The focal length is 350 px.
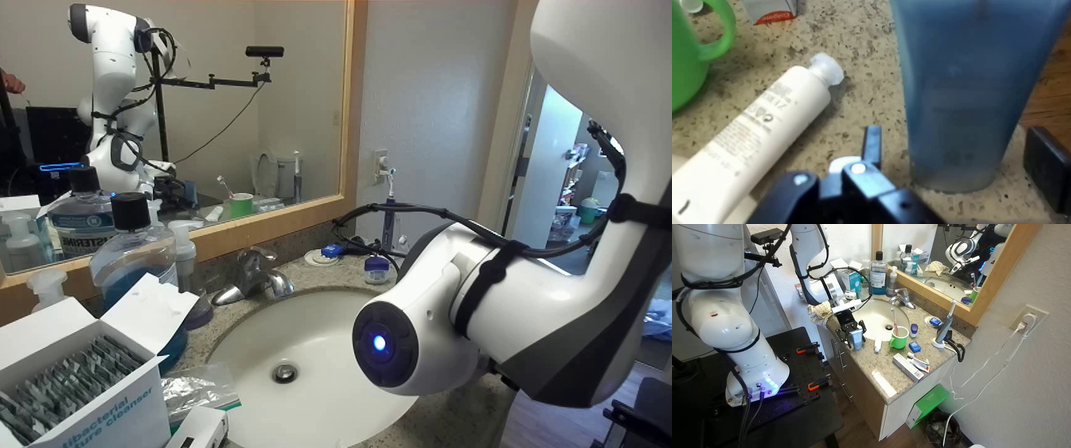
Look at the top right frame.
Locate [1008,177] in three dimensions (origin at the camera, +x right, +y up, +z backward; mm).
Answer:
(69, -33, -177)

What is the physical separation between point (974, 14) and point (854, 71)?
14.4cm

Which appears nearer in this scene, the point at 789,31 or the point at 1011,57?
the point at 1011,57

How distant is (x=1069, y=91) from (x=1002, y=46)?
4.685ft

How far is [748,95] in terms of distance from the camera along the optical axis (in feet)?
0.76

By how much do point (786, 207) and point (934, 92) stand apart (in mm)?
63

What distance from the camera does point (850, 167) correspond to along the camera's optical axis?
4.77 inches

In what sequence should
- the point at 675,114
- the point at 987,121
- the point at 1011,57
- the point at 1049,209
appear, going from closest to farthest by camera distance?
the point at 1011,57 → the point at 987,121 → the point at 1049,209 → the point at 675,114

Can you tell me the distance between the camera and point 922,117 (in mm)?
139

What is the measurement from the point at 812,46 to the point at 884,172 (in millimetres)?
115

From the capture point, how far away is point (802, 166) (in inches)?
7.70

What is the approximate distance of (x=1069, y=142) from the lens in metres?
1.20

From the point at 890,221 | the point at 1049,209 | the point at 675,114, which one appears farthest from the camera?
the point at 675,114

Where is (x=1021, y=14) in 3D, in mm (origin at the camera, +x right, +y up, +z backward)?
(41, 27, -95)

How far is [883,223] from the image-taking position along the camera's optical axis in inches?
3.68

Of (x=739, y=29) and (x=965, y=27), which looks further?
(x=739, y=29)

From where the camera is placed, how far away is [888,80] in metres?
0.23

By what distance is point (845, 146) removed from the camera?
20.1cm

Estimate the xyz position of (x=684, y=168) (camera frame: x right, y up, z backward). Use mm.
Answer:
(-93, -28, -181)

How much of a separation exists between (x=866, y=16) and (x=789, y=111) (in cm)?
11.8

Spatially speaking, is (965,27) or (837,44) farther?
(837,44)

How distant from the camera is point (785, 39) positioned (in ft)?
0.86

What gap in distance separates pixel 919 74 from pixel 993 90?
27 millimetres
